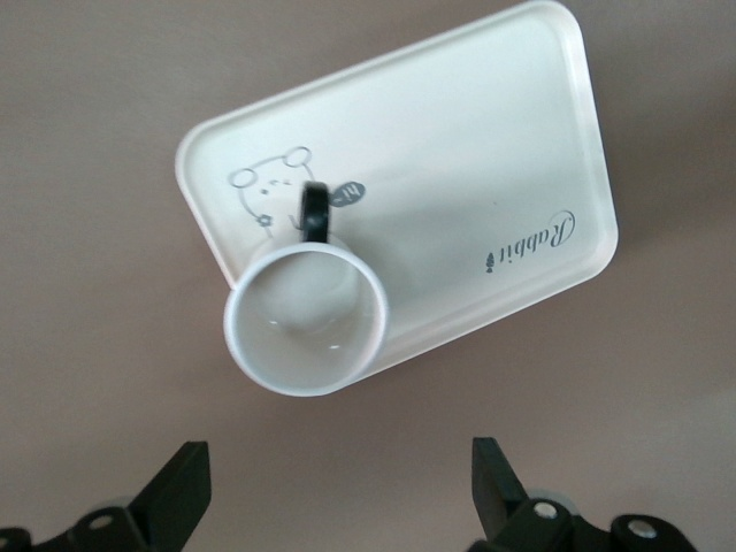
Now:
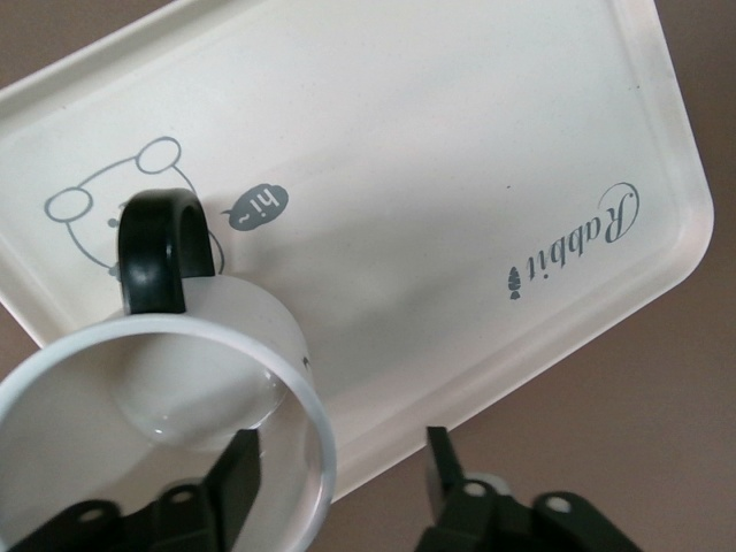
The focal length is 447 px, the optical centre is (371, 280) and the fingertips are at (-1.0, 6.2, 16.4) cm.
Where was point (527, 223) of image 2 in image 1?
[503, 227]
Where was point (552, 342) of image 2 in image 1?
[508, 303]
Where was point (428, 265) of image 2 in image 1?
[440, 243]
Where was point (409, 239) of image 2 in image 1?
[431, 226]
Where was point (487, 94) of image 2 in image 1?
[490, 146]
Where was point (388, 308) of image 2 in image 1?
[412, 266]
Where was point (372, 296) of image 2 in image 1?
[404, 257]
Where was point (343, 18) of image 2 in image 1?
[414, 92]
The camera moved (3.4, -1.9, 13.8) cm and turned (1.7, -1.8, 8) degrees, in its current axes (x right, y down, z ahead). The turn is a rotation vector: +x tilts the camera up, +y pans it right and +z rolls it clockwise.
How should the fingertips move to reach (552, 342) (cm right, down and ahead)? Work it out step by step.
Same point in image 1: (508, 303)
Lens distortion: small
Corrected for the turn = (508, 303) rotated by (-1.7, 1.8, -8) degrees = (526, 296)
Parallax in y = 296 − 342 = -46 px
Pixels from centre = 296 − 280 = 16 px
Depth = (focal length × move down − pixels from centre × move ahead) ÷ parallax = (447 × (-1.9) − 16 × 13.8) ÷ (-46) = (-849.3 − 220.8) ÷ (-46) = -1070.1 ÷ (-46) = 23.3 cm
Right of the camera = (x − centre x) × depth ÷ focal length = (552 − 371) × 23.3 ÷ 447 = 9.4 cm
Down from the camera = (y − centre y) × depth ÷ focal length = (342 − 280) × 23.3 ÷ 447 = 3.2 cm
Offset = (right, down, depth) − fingertips = (9.4, 3.2, 23.3) − (-1.0, 6.2, 16.4) = (10.4, -3.0, 6.9) cm
Between the fingers? no
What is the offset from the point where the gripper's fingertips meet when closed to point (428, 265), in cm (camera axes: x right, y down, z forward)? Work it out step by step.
Same point in image 1: (440, 243)
Lens distortion: small
Corrected for the turn = (440, 243) rotated by (-1.7, 1.8, -8) degrees = (449, 246)
Parallax in x = 449 − 428 = 21 px
Pixels from centre = 449 − 371 = 78 px
Depth = (focal length × move right − pixels from centre × move ahead) ÷ parallax = (447 × 3.4 − 78 × 13.8) ÷ 21 = (1519.8 − 1076.4) ÷ 21 = 443.4 ÷ 21 = 21.1 cm
Right of the camera = (x − centre x) × depth ÷ focal length = (428 − 371) × 21.1 ÷ 447 = 2.7 cm
Down from the camera = (y − centre y) × depth ÷ focal length = (265 − 280) × 21.1 ÷ 447 = -0.7 cm
Offset = (right, down, depth) − fingertips = (2.7, -0.7, 21.1) − (-1.0, 6.2, 16.4) = (3.7, -6.9, 4.7) cm
Between the fingers? no
